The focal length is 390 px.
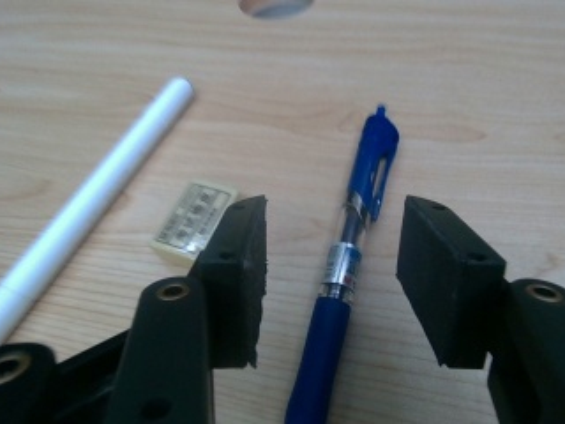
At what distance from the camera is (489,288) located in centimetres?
7.0

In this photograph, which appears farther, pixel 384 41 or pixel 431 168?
pixel 384 41

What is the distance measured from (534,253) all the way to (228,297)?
0.381 feet

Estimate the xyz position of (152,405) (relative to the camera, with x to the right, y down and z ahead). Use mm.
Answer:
(-16, 24, 47)

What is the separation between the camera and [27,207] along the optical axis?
171 millimetres

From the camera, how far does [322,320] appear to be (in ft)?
0.389

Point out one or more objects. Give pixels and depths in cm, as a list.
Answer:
- small cream eraser [195, 219]: 14.2 cm
- white stick [73, 219]: 15.3 cm

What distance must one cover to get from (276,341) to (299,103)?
0.379 ft

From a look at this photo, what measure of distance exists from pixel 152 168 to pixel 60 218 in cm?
4.3

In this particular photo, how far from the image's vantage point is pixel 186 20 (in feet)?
0.802

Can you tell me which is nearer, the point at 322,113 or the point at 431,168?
the point at 431,168

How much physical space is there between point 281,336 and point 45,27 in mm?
262

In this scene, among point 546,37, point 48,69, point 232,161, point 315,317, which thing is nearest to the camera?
point 315,317

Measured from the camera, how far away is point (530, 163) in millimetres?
155

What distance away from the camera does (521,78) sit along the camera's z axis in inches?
7.17

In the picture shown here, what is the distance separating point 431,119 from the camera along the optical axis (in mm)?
174

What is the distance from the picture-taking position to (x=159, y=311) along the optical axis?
64 mm

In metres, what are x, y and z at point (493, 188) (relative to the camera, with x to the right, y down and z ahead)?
(0.085, -0.010, 0.150)
